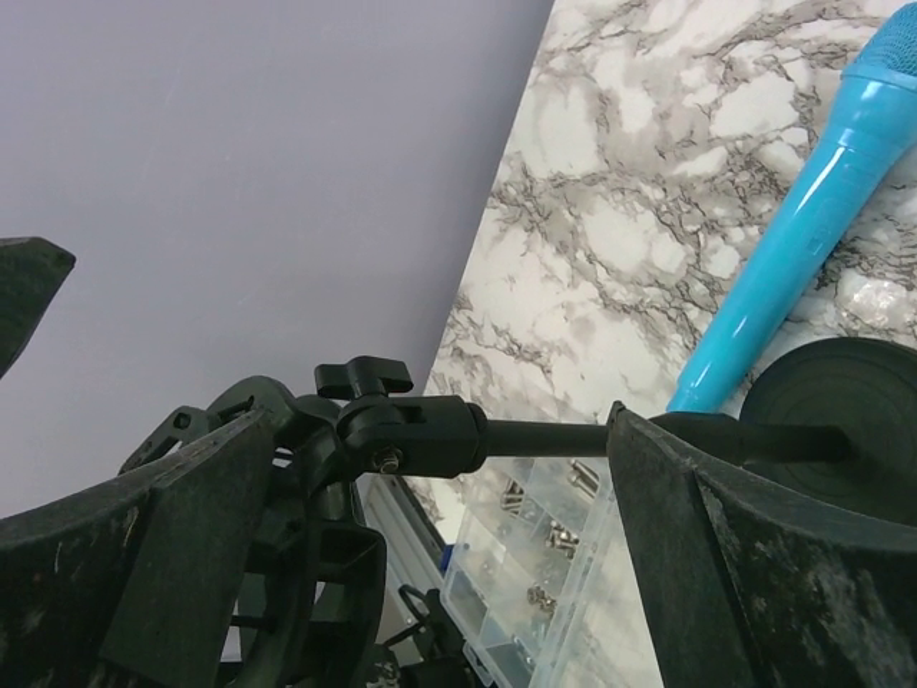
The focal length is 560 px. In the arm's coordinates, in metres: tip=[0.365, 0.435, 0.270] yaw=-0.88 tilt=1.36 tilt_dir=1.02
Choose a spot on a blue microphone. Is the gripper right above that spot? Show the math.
Blue microphone: at (804, 201)
Where the gripper would land: (439, 421)
Gap right in the image ≈ 0.018 m
Gap up in the image ≈ 0.129 m
Image right, in the arm's axes = (cos(yaw), sin(yaw)) = (cos(-0.88), sin(-0.88)) = (0.637, -0.771)
Image up, in the arm's axes = (-sin(yaw), cos(yaw)) = (0.771, 0.637)
Move = gap right × image right + gap up × image up = 0.018 × (0.637, -0.771) + 0.129 × (0.771, 0.637) = (0.111, 0.068) m
Goal = tip + move = (0.365, 0.435) + (0.111, 0.068) = (0.476, 0.503) m
Distance to move = √(0.111² + 0.068²) = 0.130 m
Lined up (within 0.02 m)? 0.130 ≥ 0.02, so no
